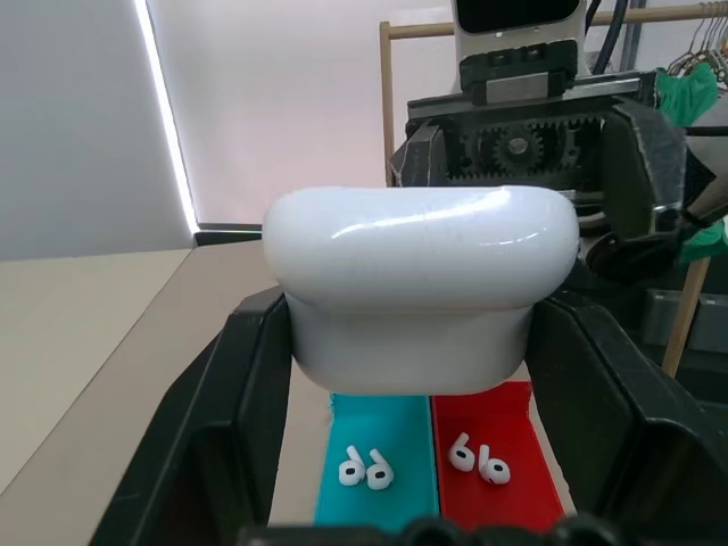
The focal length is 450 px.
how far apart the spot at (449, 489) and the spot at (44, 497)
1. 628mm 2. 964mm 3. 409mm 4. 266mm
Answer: 4. 266mm
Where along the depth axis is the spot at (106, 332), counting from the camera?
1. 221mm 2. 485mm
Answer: 2. 485mm
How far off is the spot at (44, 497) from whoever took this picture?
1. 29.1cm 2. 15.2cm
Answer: 1. 29.1cm
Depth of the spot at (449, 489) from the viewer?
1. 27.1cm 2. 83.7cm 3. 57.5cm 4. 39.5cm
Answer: 1. 27.1cm
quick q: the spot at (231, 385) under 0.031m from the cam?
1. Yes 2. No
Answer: 2. No
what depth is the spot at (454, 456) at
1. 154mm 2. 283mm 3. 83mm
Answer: 2. 283mm
